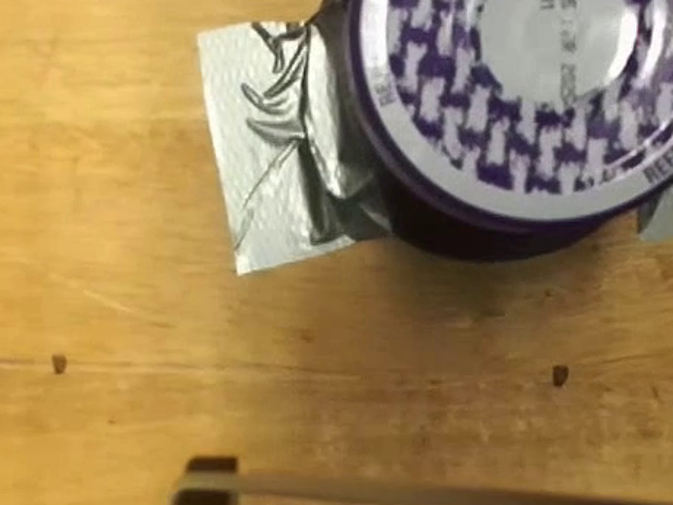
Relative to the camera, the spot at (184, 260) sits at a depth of 0.323 metres.
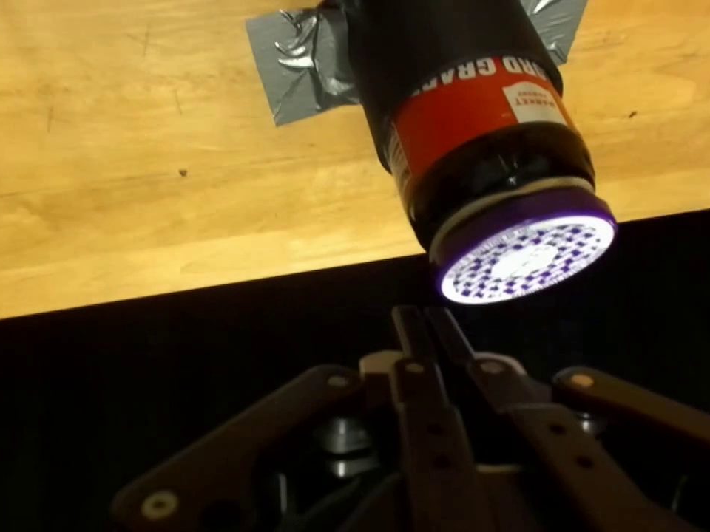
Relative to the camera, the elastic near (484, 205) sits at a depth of 0.179 metres.
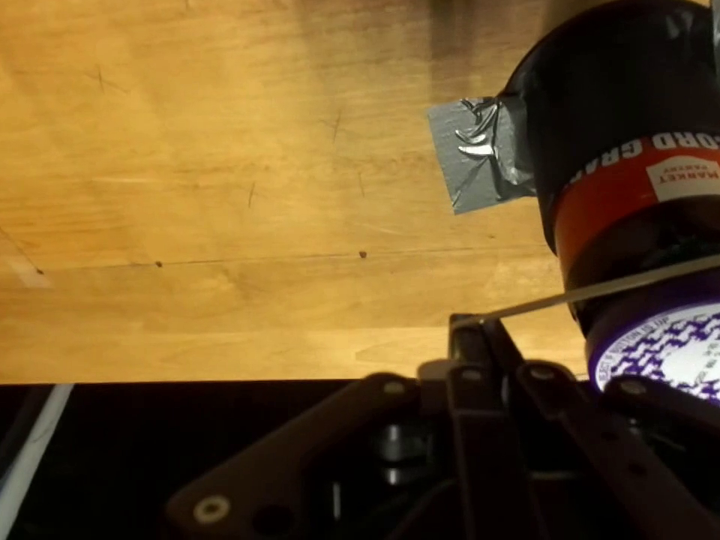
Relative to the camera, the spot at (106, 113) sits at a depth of 0.275 metres.
